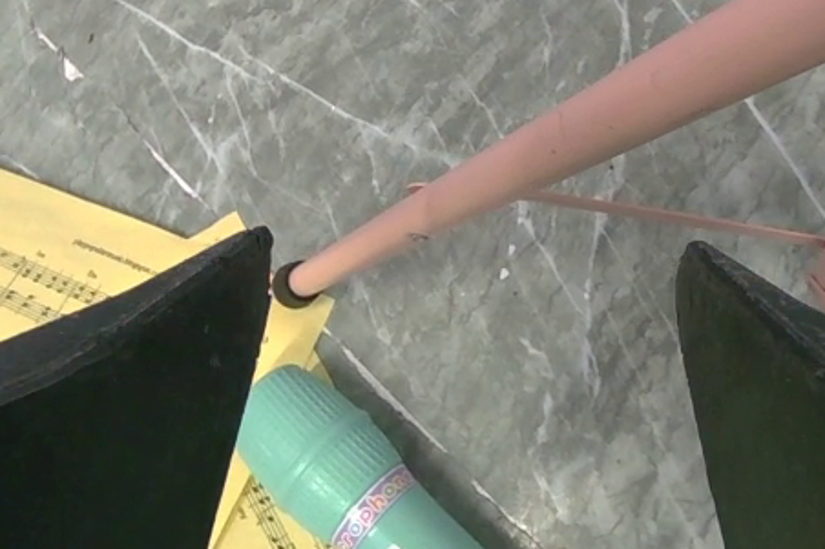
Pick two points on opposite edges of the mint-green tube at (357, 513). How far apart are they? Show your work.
Actual size ≈ 3.7 cm
Edges: (328, 540), (408, 468)
Size in the image = √((408 - 328)² + (540 - 468)²) = 108 px
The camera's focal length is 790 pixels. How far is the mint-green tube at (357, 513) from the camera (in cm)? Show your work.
Distance = focal length × actual size / size in the image = 790 × 3.7 / 108 = 27.1 cm
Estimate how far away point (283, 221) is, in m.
0.361
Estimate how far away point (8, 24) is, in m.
0.435
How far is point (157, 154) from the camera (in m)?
0.387
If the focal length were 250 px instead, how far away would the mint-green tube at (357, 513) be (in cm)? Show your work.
Distance = focal length × actual size / size in the image = 250 × 3.7 / 108 = 8.6 cm
